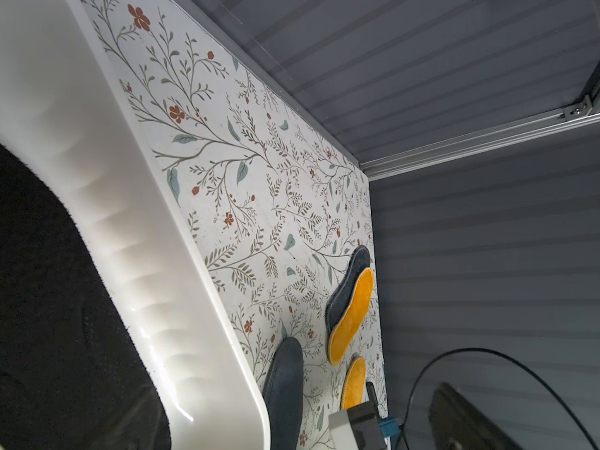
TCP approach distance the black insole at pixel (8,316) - 0.04 m
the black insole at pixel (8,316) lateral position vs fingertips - 0.14 m to the left
